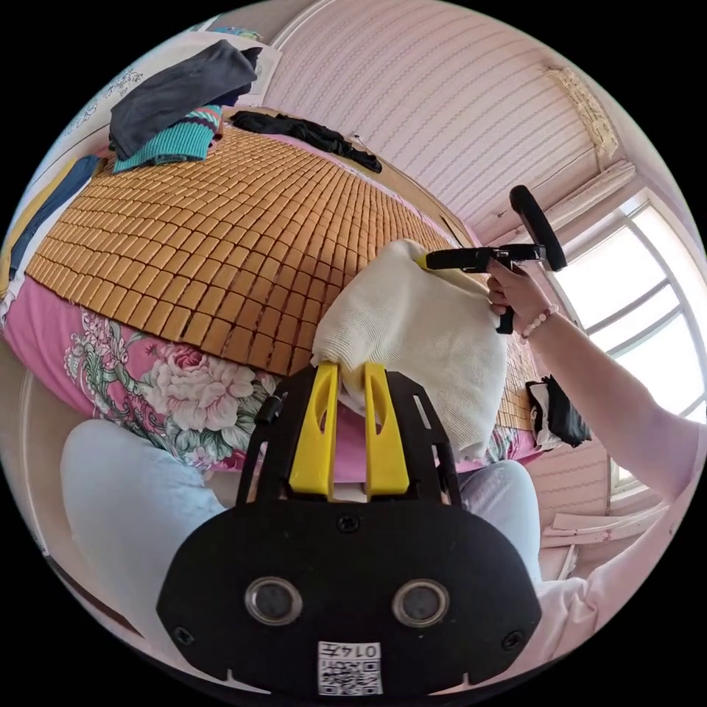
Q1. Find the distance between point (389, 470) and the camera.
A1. 6.6cm

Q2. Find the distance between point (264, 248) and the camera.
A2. 29.8cm

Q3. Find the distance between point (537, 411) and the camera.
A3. 69.7cm

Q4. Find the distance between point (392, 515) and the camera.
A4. 4.8cm

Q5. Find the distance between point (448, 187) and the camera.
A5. 148.2cm

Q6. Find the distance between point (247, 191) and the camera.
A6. 32.7cm

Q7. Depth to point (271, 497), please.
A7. 5.5cm

